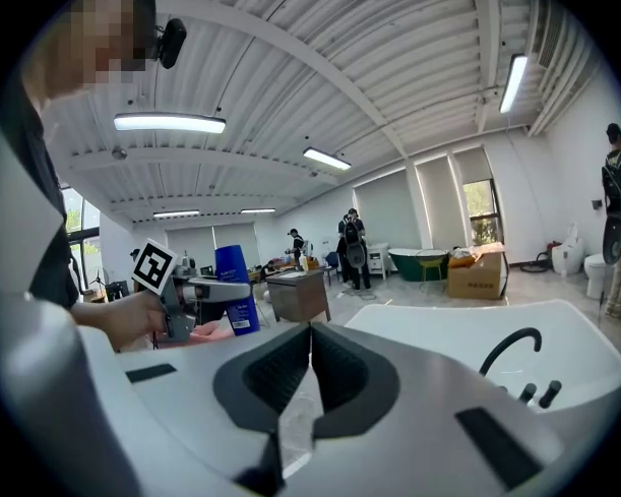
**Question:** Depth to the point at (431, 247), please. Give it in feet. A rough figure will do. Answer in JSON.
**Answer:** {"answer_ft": 10}

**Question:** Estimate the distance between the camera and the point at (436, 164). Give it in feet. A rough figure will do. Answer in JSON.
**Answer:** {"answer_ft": 9}

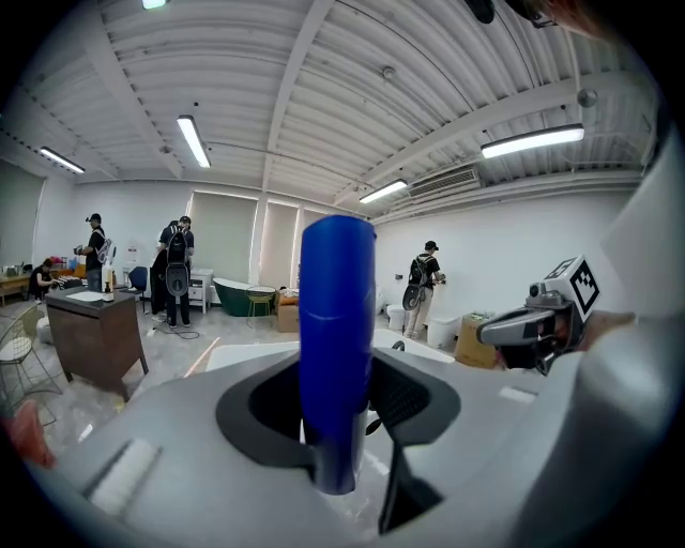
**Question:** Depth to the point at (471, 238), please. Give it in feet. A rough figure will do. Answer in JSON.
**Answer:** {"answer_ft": 9}

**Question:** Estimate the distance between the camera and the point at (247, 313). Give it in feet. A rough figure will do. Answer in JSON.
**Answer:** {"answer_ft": 9}

